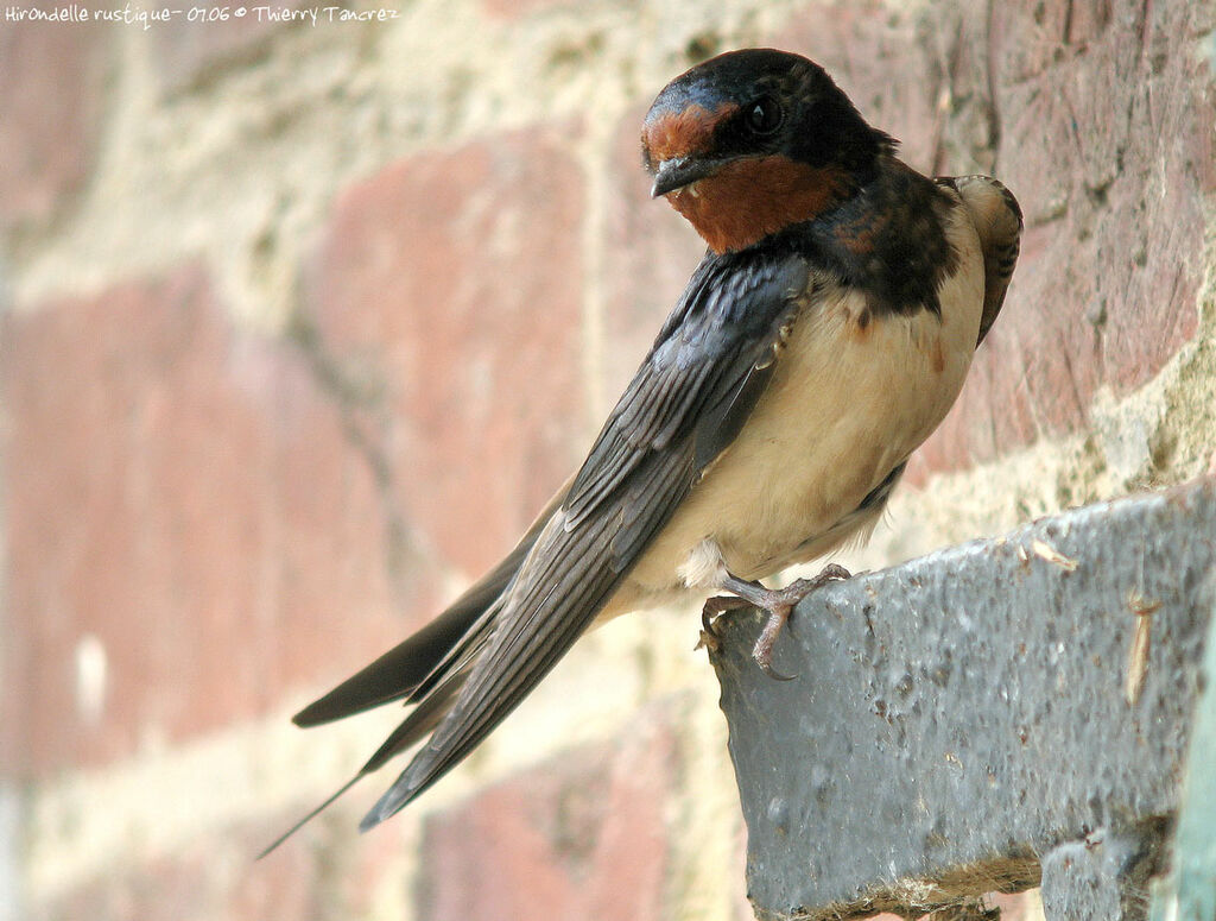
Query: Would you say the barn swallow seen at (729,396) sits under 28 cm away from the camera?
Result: no
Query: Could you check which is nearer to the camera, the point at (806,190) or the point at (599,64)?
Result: the point at (806,190)
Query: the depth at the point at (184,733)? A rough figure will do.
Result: approx. 51 cm
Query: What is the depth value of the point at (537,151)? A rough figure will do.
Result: approx. 45 cm
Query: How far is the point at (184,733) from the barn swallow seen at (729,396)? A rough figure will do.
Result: approx. 18 cm
